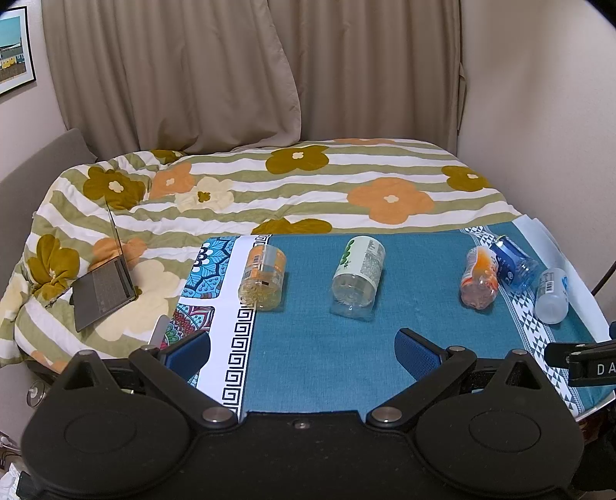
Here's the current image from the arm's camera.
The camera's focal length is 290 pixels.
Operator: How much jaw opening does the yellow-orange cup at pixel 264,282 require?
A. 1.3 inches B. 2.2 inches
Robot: B. 2.2 inches
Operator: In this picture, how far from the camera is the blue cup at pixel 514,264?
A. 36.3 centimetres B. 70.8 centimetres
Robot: A. 36.3 centimetres
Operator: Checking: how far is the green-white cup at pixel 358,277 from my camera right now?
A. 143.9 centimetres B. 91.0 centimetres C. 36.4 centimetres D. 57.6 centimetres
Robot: C. 36.4 centimetres
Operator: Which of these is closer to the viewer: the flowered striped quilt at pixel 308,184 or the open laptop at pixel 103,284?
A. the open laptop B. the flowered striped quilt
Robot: A. the open laptop
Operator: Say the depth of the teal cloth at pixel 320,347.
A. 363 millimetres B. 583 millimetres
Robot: A. 363 millimetres
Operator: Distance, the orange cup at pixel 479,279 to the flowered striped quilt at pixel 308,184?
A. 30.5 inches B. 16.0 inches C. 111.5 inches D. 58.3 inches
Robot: A. 30.5 inches
